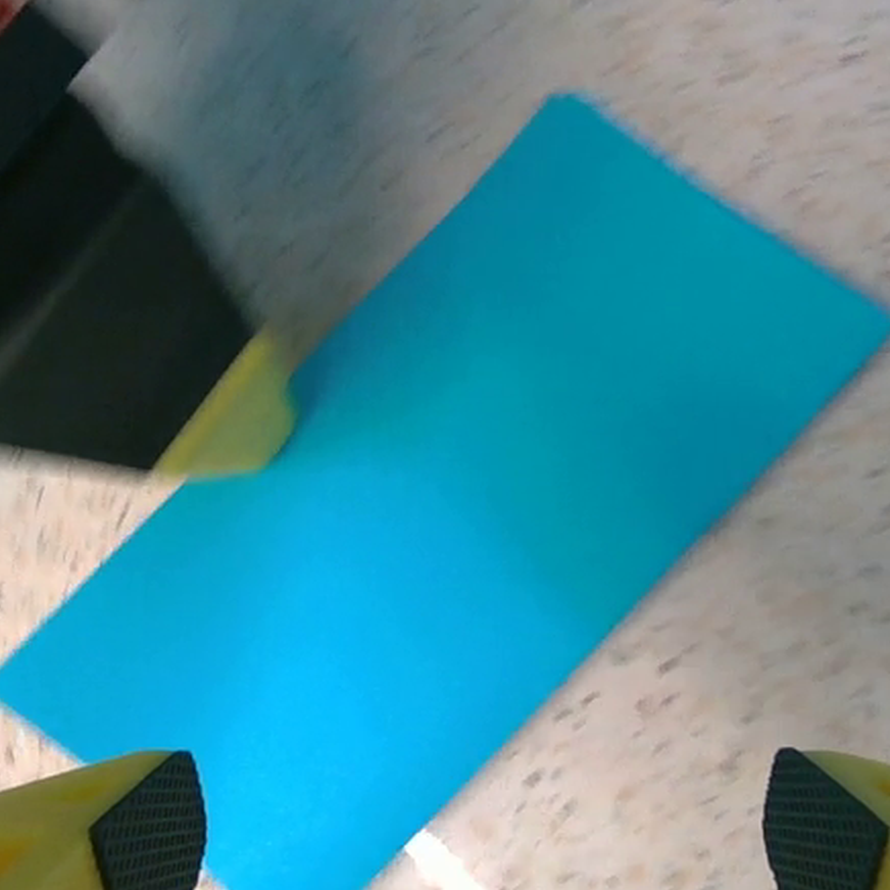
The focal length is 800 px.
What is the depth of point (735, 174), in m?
0.177
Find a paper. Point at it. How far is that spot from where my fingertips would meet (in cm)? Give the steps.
Where the fingertips would meet: at (484, 791), depth ≈ 9.3 cm
Paper: at (452, 570), depth ≈ 18.8 cm
Forward = object depth − fingertip depth = 18.8 − 9.3 = 9.5 cm
Right of the fingertips ≈ -0.6 cm
Down from the fingertips ≈ -1.7 cm
Distance = √(forward² + right² + down²) = √(9.5² + (-0.6)² + (-1.7)²) = 9.7 cm
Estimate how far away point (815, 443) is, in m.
0.169
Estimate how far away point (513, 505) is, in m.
0.185
